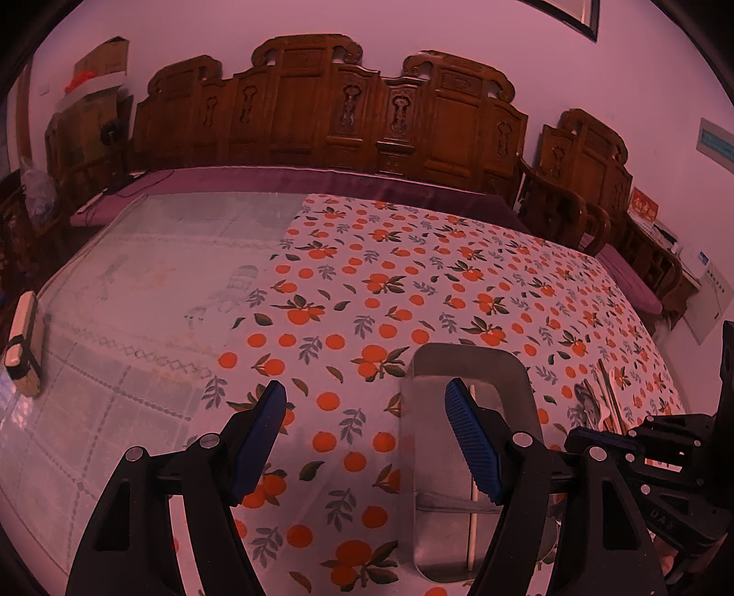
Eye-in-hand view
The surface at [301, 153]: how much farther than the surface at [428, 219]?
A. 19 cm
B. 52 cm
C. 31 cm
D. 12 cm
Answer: B
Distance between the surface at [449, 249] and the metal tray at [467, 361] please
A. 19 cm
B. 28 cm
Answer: B
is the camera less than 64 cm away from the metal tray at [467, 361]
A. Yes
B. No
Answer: A
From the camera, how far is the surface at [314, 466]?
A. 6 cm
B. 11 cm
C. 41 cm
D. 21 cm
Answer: D
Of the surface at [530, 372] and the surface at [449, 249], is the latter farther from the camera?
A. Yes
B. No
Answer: A
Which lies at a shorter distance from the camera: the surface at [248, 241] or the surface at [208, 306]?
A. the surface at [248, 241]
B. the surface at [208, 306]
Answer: B
